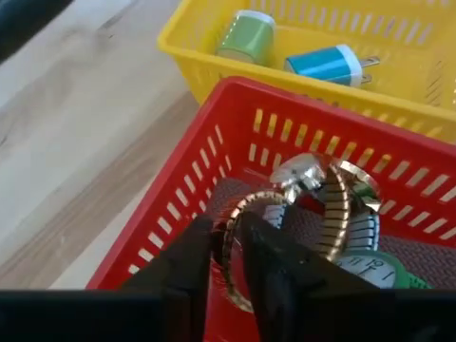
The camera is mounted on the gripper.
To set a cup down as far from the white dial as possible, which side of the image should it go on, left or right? left
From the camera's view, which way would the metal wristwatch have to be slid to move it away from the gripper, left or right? right
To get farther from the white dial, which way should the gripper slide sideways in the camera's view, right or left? left
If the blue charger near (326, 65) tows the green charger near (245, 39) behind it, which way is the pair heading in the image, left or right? right
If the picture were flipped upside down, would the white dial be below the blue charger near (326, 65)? no
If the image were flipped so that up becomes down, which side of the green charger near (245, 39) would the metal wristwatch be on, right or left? right
